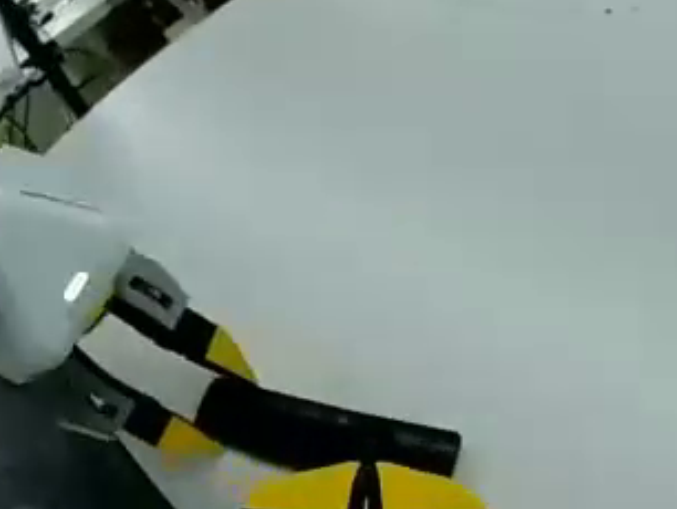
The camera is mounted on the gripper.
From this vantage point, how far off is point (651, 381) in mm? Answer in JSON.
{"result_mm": 193}
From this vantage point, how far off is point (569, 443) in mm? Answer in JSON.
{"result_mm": 192}
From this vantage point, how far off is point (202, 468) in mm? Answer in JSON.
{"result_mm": 245}
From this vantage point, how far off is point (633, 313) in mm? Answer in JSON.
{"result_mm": 218}
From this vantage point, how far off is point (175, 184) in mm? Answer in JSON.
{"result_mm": 432}
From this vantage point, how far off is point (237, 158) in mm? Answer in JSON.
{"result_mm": 422}
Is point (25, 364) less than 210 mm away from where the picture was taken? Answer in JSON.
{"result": true}
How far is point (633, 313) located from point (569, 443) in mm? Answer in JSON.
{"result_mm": 82}
